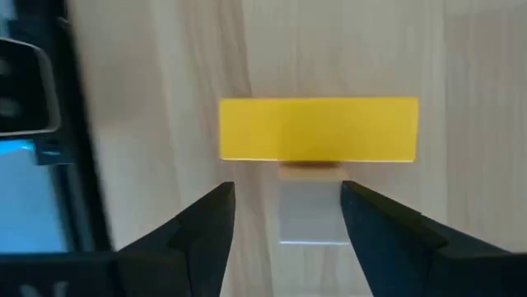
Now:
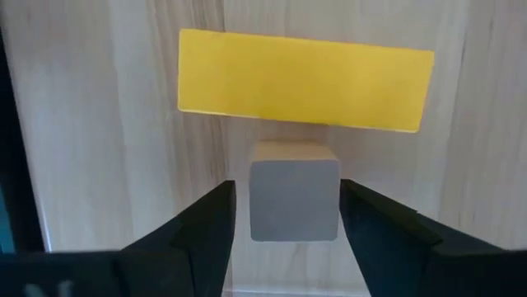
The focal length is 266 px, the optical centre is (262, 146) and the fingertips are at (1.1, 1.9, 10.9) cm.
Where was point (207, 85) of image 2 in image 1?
[243, 140]
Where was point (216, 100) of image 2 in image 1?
[250, 149]
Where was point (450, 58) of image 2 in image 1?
[435, 98]
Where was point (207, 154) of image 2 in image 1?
[245, 192]
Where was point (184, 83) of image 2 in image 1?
[225, 140]
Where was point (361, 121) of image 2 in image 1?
[365, 156]
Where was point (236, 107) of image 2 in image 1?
[266, 153]
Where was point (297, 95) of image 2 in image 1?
[312, 140]
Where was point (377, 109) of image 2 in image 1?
[378, 146]
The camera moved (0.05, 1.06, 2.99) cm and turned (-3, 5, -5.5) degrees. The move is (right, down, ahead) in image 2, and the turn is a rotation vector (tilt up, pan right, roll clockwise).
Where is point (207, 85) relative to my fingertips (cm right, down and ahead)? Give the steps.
Same point in image 1: (243, 140)
Lens distortion: small
Without the rotation = (243, 140) rotated by (3, -5, 5.5) degrees = (221, 123)
Shift in y = 123 - 85 = 38 px
Pixels from centre = 123 - 146 = -23 px
Depth = (focal length * move down - pixels from centre * move ahead) / shift = (266 * 1.06 - (-23) * 2.99) / 38 = (281.96 - (-68.77)) / 38 = 350.73 / 38 = 9.2 cm
Right of the camera = (x - centre x) * depth / focal length = (207 - 262) * 9.2 / 266 = -1.9 cm
Down from the camera = (y - centre y) * depth / focal length = (85 - 146) * 9.2 / 266 = -2.1 cm
Offset = (right, down, depth) - fingertips = (-1.9, -2.1, 9.2) - (1.1, 1.9, 10.9) = (-3.0, -4.0, -1.7) cm
Between the fingers? no
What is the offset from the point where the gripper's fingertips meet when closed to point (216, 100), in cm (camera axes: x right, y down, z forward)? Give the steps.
Same point in image 1: (250, 149)
Lens distortion: small
Without the rotation = (250, 149) rotated by (3, -5, 5.5) degrees = (227, 133)
Shift in y = 133 - 100 = 33 px
Pixels from centre = 133 - 146 = -13 px
Depth = (focal length * move down - pixels from centre * move ahead) / shift = (266 * 1.06 - (-13) * 2.99) / 33 = (281.96 - (-38.87)) / 33 = 320.83 / 33 = 9.7 cm
Right of the camera = (x - centre x) * depth / focal length = (216 - 262) * 9.7 / 266 = -1.7 cm
Down from the camera = (y - centre y) * depth / focal length = (100 - 146) * 9.7 / 266 = -1.7 cm
Offset = (right, down, depth) - fingertips = (-1.7, -1.7, 9.7) - (1.1, 1.9, 10.9) = (-2.8, -3.6, -1.2) cm
Between the fingers? no
